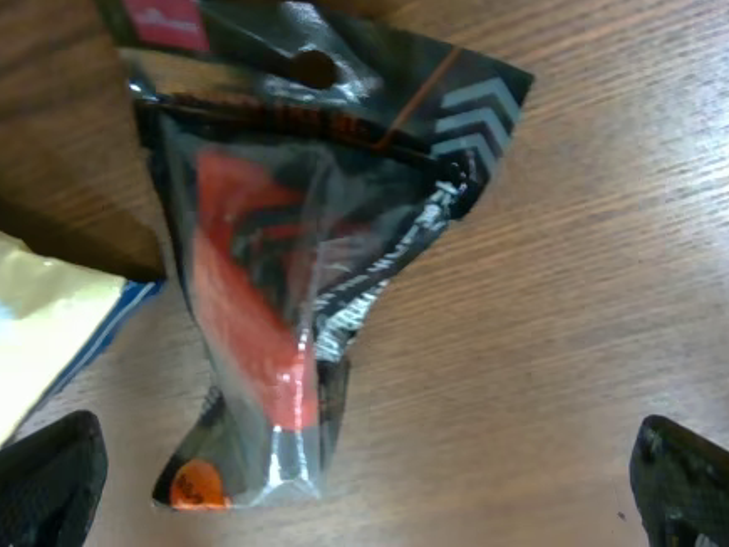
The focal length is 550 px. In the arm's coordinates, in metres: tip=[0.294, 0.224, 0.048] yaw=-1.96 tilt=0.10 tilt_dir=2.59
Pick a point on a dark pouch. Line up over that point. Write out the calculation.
Dark pouch: pixel (304, 230)
Going straight down, the gripper lands at: (368, 308)
Gap right in the picture ≈ -0.014 m
Gap up in the picture ≈ 0.023 m
Picture right, in the arm's axes = (cos(yaw), sin(yaw)) = (cos(-1.96), sin(-1.96)) = (-0.379, -0.925)
Picture up, in the arm's axes = (-sin(yaw), cos(yaw)) = (0.925, -0.379)
Move = gap right * picture right + gap up * picture up = -0.014 * (-0.379, -0.925) + 0.023 * (0.925, -0.379) = (0.027, 0.004) m
Goal = tip + move = (0.294, 0.224) + (0.027, 0.004) = (0.321, 0.228) m
Distance to move = sqrt(0.027^2 + 0.004^2) = 0.027 m
Lined up to begin with (within 0.02 m)? 0.027 >= 0.02, so no
